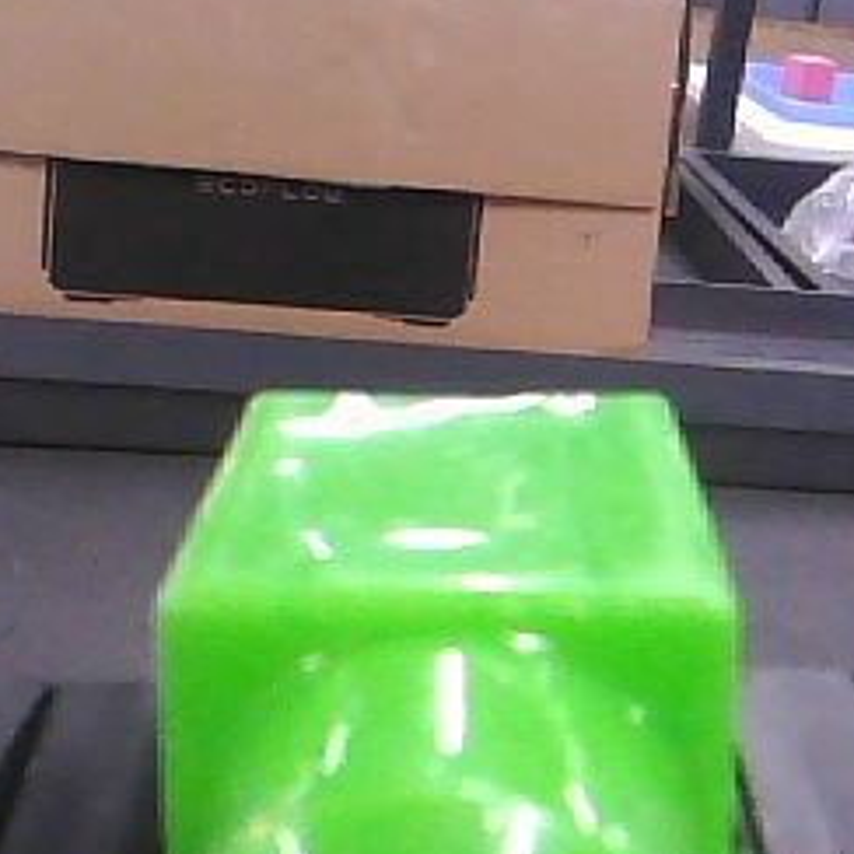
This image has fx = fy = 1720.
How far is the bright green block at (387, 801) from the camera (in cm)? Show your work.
Actual size ~ 2.9 cm
Edge pixels: (164, 796), (731, 811)
Size in pixels = sqrt((731 - 164)**2 + (811 - 796)**2) = 567 px
Distance from the camera = focal length * actual size / size in pixels = 1720 * 2.9 / 567 = 8.8 cm
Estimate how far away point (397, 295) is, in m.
0.963
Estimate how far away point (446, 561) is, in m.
0.092
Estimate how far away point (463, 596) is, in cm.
9.0
